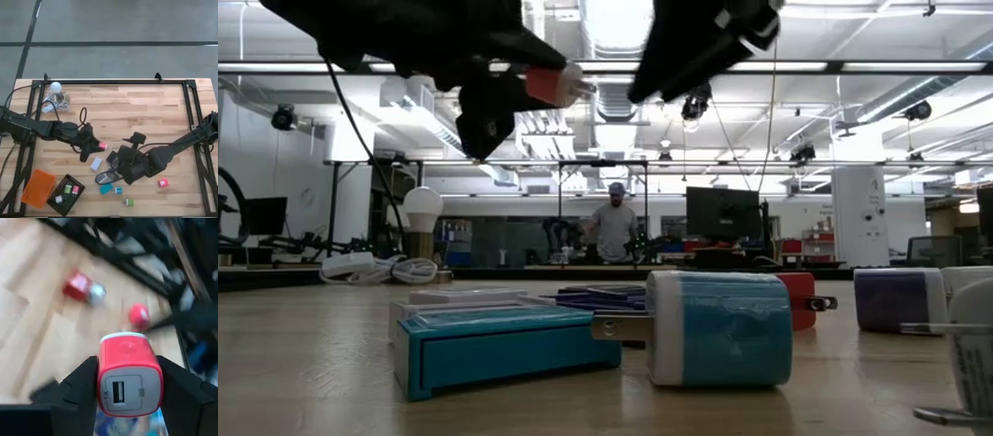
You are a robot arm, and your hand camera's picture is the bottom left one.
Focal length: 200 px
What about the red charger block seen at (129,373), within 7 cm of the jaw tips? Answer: yes
